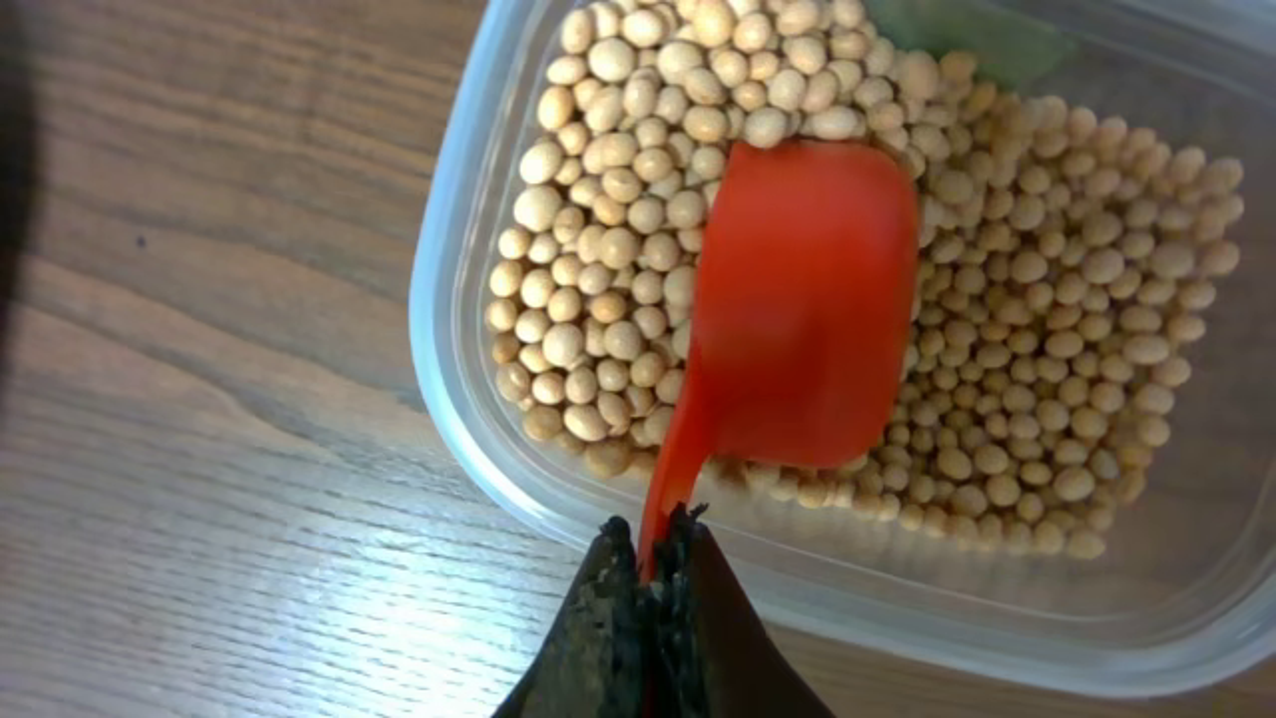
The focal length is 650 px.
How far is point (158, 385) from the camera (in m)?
0.18
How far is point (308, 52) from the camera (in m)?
0.17
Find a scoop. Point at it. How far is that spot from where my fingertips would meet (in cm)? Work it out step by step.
Where the fingertips would meet: pixel (630, 593), depth ≈ 9.5 cm
Scoop: pixel (808, 258), depth ≈ 10.7 cm
Ahead = object depth − fingertip depth = 10.7 − 9.5 = 1.2 cm
Right of the fingertips ≈ 2.9 cm
Down from the fingertips ≈ -5.1 cm
Straight-line distance = √(ahead² + right² + down²) = √(1.2² + 2.9² + (-5.1)²) = 6.0 cm
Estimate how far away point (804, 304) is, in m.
0.11
